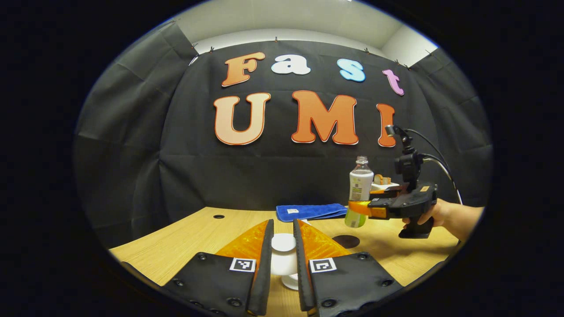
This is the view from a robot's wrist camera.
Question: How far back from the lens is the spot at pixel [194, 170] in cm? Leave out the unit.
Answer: 64.0

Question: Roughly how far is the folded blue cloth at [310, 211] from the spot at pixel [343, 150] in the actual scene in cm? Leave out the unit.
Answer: 38.9

